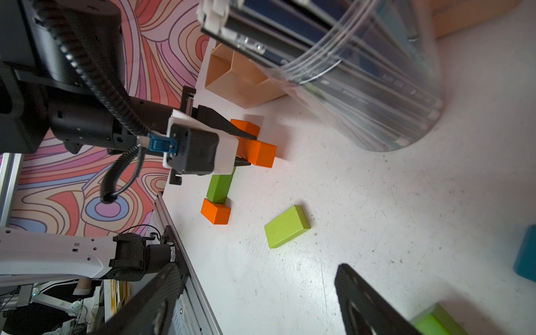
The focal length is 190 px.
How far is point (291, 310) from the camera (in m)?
0.225
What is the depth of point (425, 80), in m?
0.130
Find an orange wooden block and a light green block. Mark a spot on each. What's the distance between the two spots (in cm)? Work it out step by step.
Orange wooden block: pixel (255, 151), depth ≈ 24.9 cm
Light green block: pixel (289, 225), depth ≈ 23.5 cm
Difference in the image plane ≈ 9.6 cm
Depth difference = 24.9 − 23.5 = 1.4 cm
Straight-line distance = √(difference in the image plane² + depth difference²) = √(9.6² + 1.4²) = 9.7 cm
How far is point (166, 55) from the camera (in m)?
0.618
